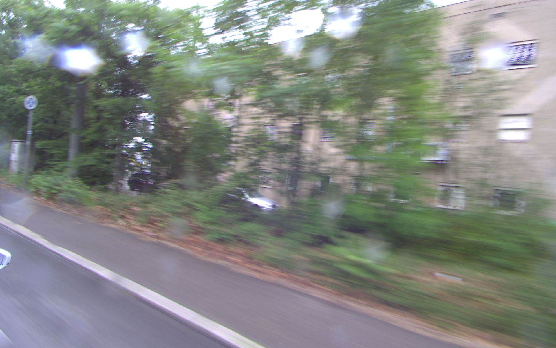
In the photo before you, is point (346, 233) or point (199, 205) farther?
point (199, 205)

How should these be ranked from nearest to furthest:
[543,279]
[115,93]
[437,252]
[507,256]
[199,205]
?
[543,279] < [507,256] < [437,252] < [199,205] < [115,93]

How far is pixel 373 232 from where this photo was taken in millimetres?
5089

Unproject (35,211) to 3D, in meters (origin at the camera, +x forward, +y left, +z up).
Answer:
(6.90, 5.88, -0.69)

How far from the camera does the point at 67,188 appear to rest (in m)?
7.63

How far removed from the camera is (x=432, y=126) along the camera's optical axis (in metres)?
5.63

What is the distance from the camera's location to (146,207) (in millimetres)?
6933

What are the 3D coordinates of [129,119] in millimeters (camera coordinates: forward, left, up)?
(9046, 4748, 1907)

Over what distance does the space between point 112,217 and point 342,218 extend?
529 centimetres

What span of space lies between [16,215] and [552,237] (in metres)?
10.2

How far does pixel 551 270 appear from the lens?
376 centimetres

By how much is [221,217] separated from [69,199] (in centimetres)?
495

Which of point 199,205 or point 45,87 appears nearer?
point 199,205

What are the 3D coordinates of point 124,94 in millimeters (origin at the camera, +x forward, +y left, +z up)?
(8948, 4834, 2630)

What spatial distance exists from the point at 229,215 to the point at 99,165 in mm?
5790

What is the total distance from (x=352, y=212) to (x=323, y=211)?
2.42 ft

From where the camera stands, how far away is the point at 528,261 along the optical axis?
3.95m

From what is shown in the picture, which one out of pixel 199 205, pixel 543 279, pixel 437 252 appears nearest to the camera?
pixel 543 279

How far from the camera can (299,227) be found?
529 cm

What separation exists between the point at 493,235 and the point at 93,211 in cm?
837

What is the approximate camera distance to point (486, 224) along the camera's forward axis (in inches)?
191

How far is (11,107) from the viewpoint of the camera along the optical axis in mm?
12486
